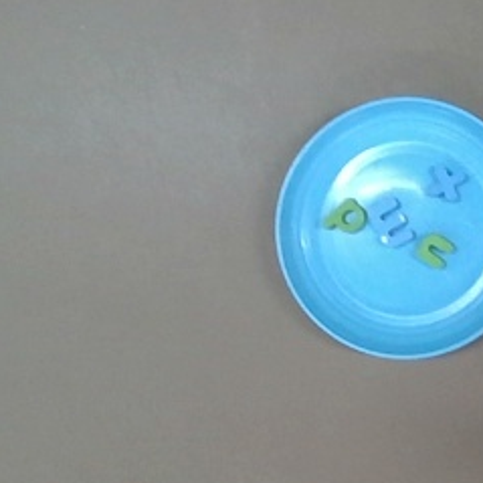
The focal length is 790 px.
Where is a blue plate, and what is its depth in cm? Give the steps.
Location: (405, 227)
Edge pixels: (406, 98), (406, 358)
Size in pixels = 358 - 98 = 260 px
Physical size ≈ 19.9 cm
Distance = focal length × physical size / size in pixels = 790 × 19.9 / 260 = 60.5 cm
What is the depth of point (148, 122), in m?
0.625
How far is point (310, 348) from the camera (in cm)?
64.2
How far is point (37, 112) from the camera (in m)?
0.631
